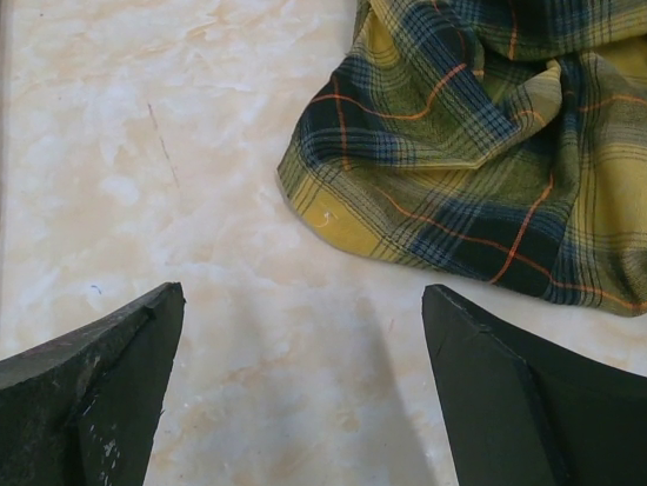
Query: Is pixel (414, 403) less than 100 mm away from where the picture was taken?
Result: Nope.
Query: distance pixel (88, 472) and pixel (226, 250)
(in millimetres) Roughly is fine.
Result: About 142 mm.
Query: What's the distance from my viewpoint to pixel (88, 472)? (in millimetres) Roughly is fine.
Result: About 88 mm.
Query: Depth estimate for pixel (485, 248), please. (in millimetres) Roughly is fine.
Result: About 203 mm.
